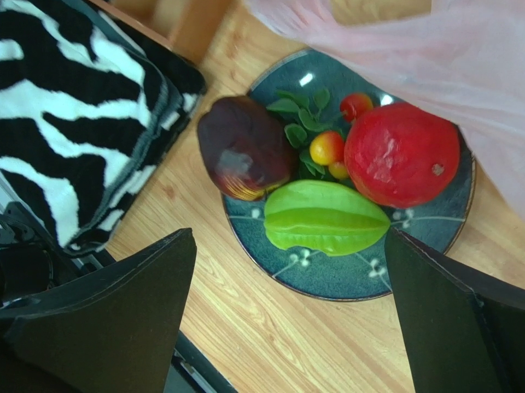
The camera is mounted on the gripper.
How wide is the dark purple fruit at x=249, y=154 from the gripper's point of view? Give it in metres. 0.068
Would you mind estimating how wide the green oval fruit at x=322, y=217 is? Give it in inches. 2.1
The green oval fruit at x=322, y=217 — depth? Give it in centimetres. 26.8
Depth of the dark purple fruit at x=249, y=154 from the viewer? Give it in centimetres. 25.9
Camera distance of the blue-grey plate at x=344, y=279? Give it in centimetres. 29.6
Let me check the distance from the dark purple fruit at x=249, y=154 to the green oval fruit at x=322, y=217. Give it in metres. 0.072
